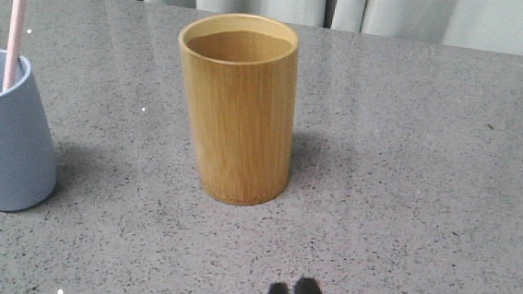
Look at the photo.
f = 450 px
- Moving sideways at a steady speed, the blue cup would exit the picture slowest by heading which way, right or left?
- Right.
- If the image is split into two equal columns numbered 0 and 1 from the left, which holds the blue cup, column 0 or column 1?
- Column 0.
